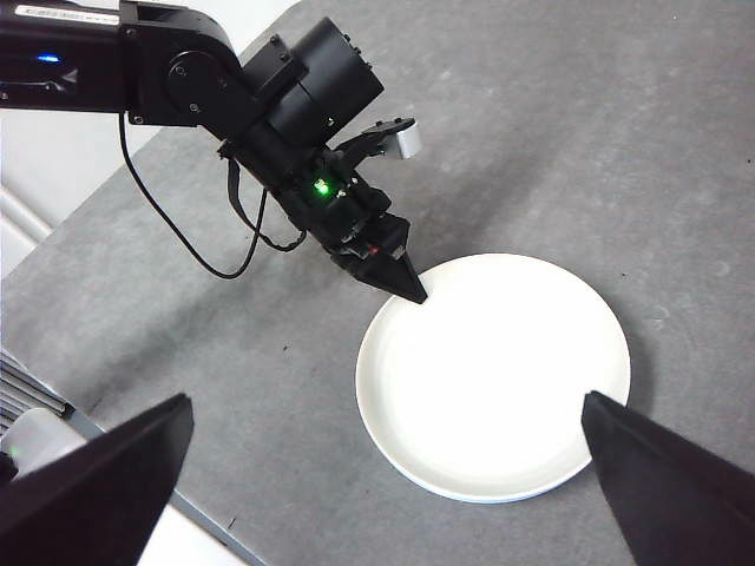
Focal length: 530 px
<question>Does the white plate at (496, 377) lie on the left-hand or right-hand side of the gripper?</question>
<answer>right</answer>
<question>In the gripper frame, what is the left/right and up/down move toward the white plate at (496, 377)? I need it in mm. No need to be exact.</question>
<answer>right 87, down 154</answer>
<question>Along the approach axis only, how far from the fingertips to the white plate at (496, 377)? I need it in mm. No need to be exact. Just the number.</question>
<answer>264</answer>
